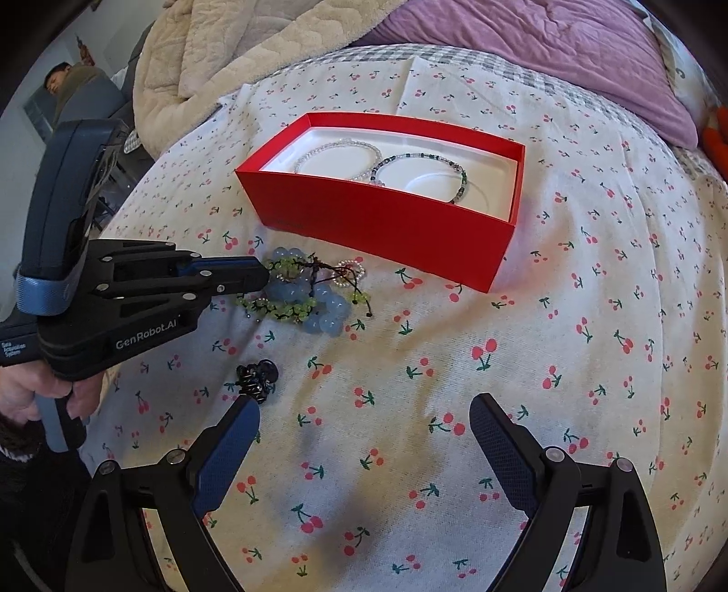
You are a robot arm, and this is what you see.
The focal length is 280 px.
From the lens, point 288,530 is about 11 cm away.
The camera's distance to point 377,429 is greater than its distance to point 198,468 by 7 cm.
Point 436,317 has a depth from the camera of 15 cm.
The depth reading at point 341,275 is 17 cm.
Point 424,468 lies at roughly 12 cm from the camera.
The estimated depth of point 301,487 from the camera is 12 cm.
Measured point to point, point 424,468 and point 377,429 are 3 cm apart.
